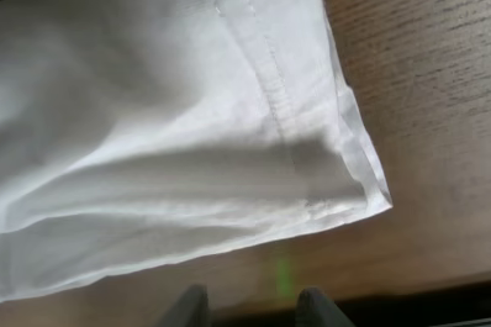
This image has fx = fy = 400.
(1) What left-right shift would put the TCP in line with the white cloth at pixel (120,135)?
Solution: left 4.0 centimetres
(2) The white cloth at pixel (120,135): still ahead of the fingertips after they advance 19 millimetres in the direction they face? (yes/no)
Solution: yes
